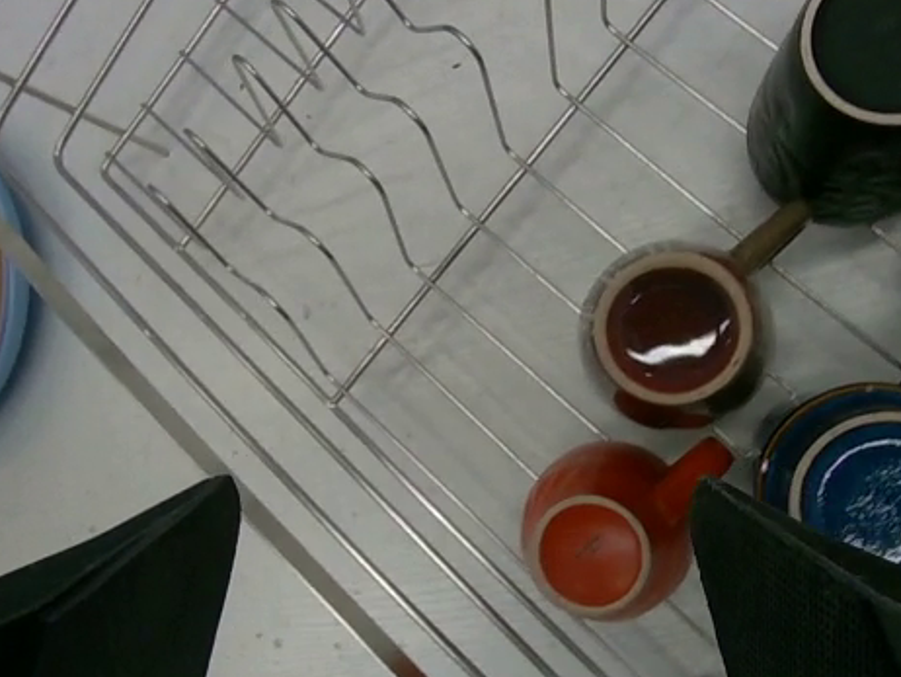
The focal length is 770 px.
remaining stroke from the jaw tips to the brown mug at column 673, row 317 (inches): 2.5
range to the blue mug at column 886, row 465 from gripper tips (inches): 4.7
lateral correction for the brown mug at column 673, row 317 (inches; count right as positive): +2.2
